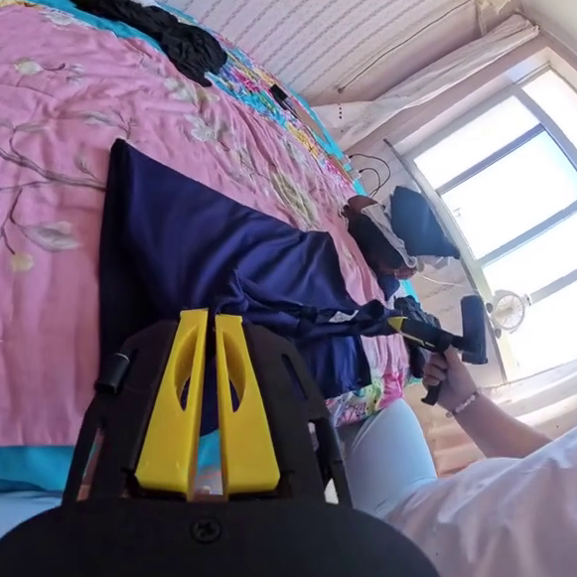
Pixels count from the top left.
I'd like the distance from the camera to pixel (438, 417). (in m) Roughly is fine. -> Depth: 1.61m.
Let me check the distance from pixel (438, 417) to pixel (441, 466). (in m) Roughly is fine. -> Just about 0.31m.
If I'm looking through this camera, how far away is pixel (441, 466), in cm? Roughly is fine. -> I'd say 144cm.
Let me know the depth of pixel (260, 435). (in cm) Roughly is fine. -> Approximately 7cm.
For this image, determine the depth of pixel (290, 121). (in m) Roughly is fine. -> I'd estimate 1.18m.
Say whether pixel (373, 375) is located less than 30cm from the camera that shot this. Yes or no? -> No.
